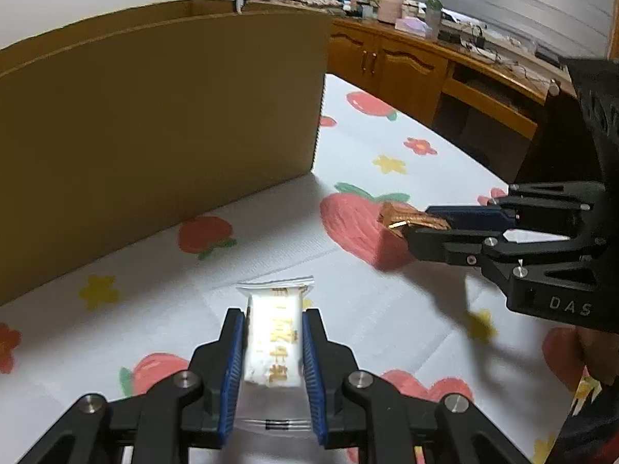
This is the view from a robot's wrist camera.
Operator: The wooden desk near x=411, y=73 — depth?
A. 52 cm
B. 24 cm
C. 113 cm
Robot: C
